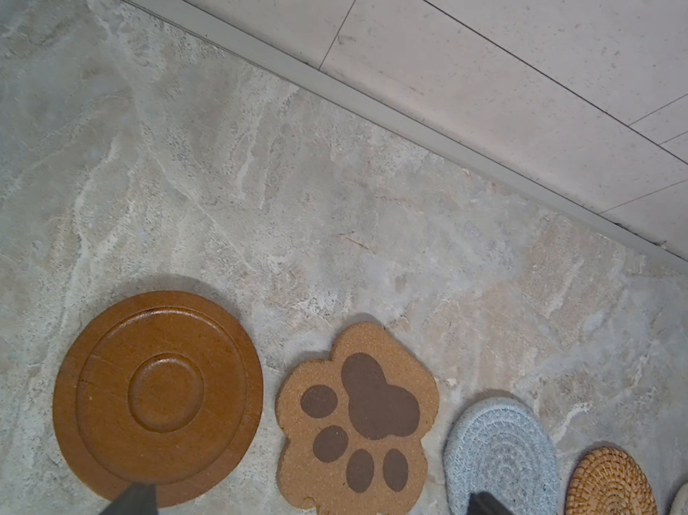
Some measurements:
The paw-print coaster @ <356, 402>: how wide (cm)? 12.3cm
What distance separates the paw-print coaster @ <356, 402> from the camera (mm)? 265mm
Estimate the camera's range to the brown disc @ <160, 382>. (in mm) 224mm
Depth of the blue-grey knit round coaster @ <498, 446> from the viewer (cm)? 29.9cm
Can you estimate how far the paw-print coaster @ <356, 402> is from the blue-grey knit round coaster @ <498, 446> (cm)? 12.3cm
